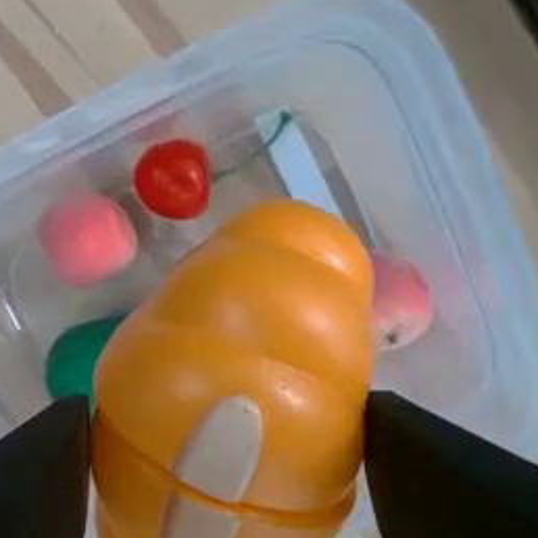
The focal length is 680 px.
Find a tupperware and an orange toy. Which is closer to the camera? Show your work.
Tupperware: pixel (318, 96), depth ≈ 22.1 cm
Orange toy: pixel (234, 365), depth ≈ 8.9 cm
Compare the depths: 8.9 < 22.1
Answer: orange toy
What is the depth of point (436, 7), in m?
0.209
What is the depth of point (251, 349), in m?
0.090
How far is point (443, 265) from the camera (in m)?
0.230
